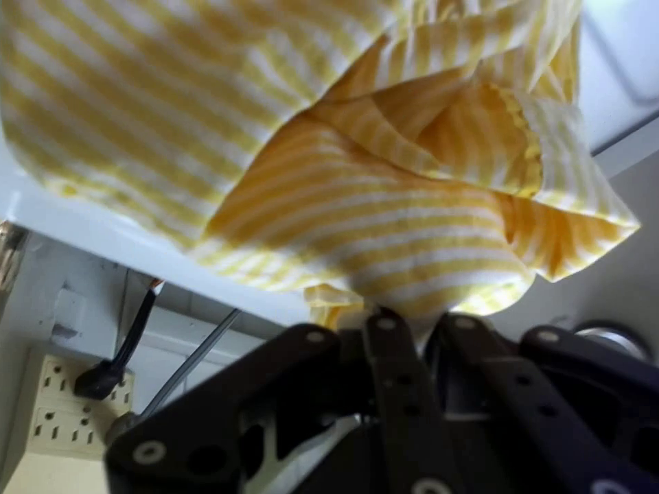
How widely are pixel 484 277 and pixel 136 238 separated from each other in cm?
26.5

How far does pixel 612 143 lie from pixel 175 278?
314 mm

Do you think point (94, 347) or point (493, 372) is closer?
point (493, 372)

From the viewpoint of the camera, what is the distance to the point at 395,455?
2.98 inches

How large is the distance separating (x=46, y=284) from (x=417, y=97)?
443 mm

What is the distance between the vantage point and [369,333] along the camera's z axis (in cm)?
12.4

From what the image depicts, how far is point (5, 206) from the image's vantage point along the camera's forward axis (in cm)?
29.9

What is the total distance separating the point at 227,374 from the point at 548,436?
6.1 centimetres

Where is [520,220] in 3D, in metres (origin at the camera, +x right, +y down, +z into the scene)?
(0.057, -0.008, 0.155)

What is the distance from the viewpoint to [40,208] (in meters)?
0.305

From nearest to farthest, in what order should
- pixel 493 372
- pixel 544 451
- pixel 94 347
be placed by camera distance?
pixel 544 451, pixel 493 372, pixel 94 347

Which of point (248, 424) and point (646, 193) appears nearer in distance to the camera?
point (248, 424)

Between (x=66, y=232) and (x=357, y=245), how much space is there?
26.5cm

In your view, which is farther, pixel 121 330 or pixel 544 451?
pixel 121 330

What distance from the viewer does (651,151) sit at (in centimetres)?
31.7

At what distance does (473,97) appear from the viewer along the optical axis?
14.7 centimetres

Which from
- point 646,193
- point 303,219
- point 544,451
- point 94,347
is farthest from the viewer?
point 94,347

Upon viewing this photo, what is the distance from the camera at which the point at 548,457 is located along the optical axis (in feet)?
0.254

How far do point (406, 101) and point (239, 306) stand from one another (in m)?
0.304

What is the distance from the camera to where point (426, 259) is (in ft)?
0.438

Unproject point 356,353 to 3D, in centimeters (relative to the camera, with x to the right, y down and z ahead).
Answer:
(0.6, 2.6, 12.3)

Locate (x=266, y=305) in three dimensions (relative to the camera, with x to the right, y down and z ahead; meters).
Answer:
(-0.053, 0.049, 0.422)

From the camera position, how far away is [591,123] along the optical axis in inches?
12.45
